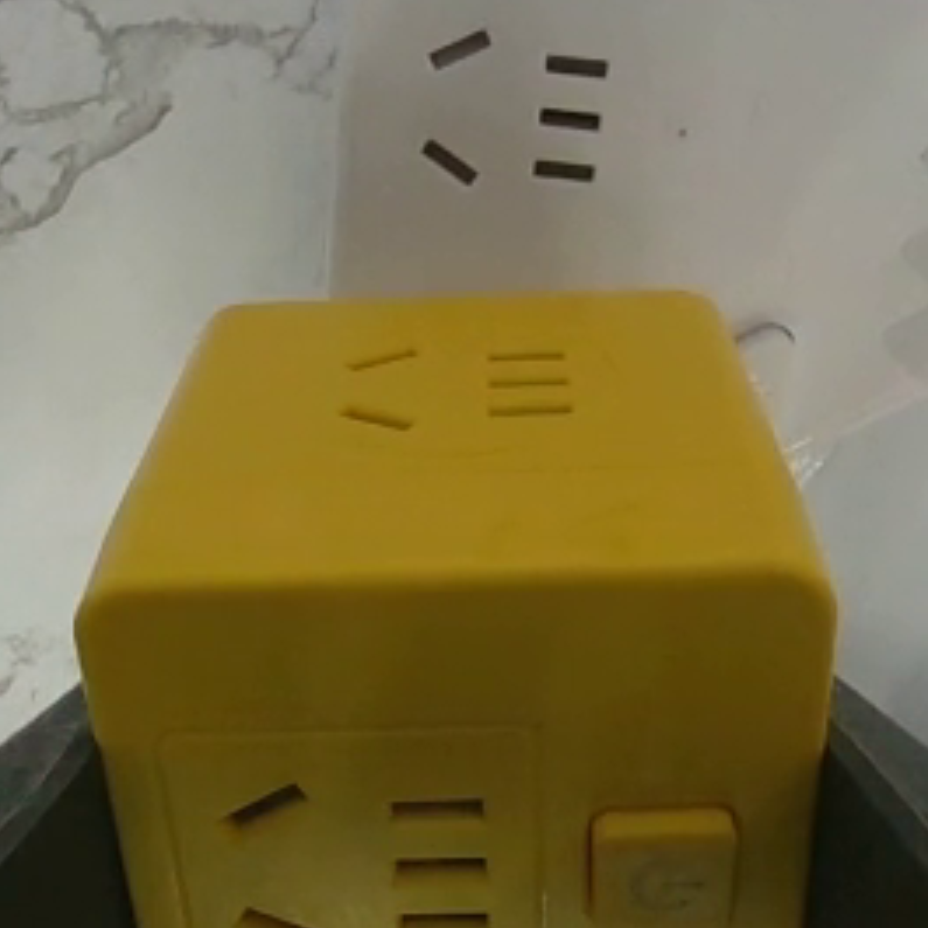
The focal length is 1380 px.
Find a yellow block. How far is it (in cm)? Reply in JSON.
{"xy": [460, 621], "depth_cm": 10.6}
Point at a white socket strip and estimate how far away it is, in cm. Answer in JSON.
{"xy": [716, 15], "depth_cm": 19.6}
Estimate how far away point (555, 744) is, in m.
0.111
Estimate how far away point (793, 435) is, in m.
0.230
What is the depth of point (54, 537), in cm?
21.4
